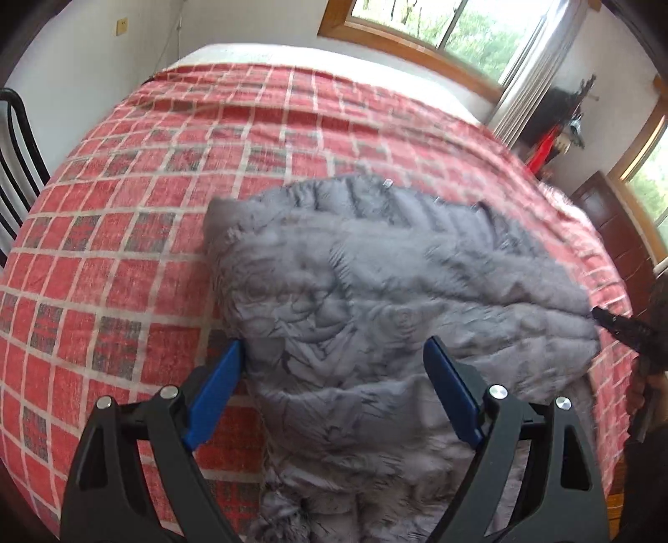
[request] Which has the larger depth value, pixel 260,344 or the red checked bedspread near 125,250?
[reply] The red checked bedspread near 125,250
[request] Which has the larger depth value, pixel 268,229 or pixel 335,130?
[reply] Pixel 335,130
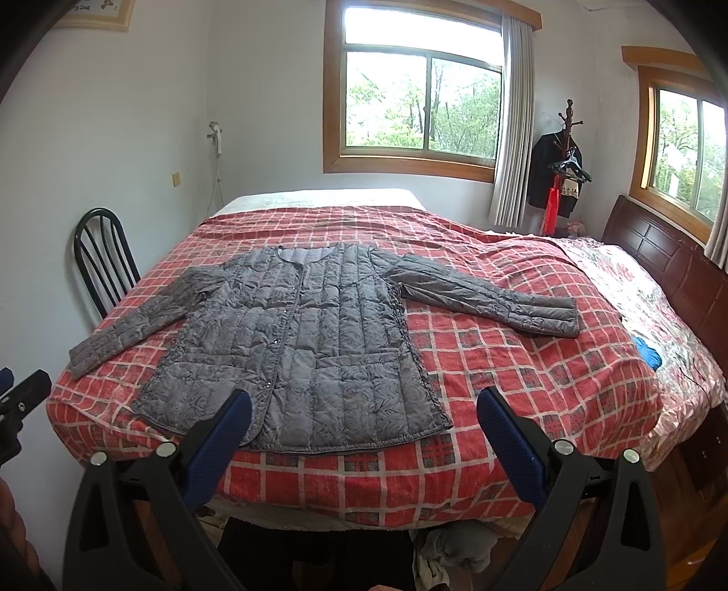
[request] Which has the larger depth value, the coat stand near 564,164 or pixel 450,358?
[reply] The coat stand near 564,164
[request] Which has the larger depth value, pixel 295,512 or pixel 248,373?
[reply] Pixel 248,373
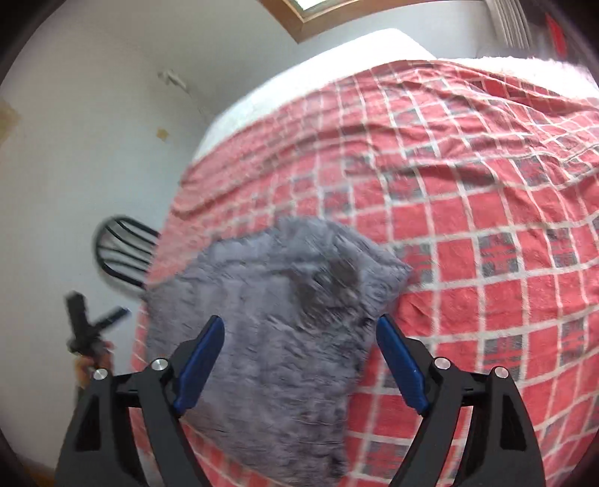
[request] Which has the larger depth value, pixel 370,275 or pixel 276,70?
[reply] Pixel 276,70
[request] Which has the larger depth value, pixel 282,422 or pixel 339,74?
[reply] Pixel 339,74
